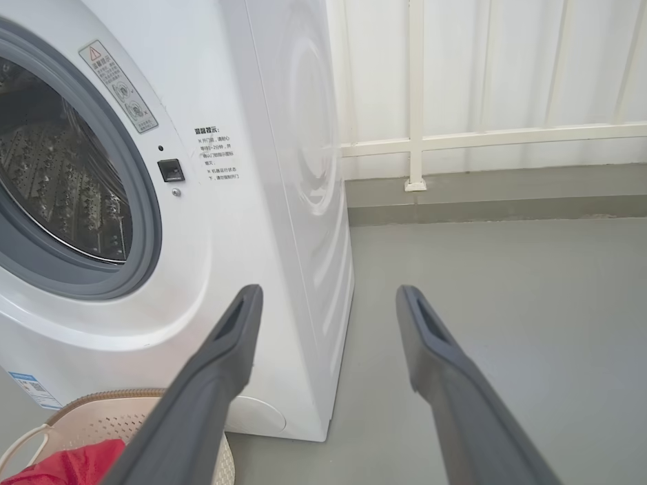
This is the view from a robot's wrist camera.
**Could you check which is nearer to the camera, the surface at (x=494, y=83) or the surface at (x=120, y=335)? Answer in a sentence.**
Measured from the camera, the closer of the surface at (x=494, y=83) and the surface at (x=120, y=335) is the surface at (x=120, y=335).

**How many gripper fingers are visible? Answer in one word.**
Two

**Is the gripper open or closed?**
Open

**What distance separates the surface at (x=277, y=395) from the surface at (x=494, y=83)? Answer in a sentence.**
The surface at (x=494, y=83) lies at a distance from the surface at (x=277, y=395) of about 97.5cm.

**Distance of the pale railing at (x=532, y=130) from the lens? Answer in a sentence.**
The distance from the camera to the pale railing at (x=532, y=130) is 94.3cm.

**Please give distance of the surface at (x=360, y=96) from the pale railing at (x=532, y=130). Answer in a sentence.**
From the surface at (x=360, y=96) to the pale railing at (x=532, y=130) it is 49.4cm.

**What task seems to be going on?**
The gripper seems to be moving laundry between the basket and the washing machine.

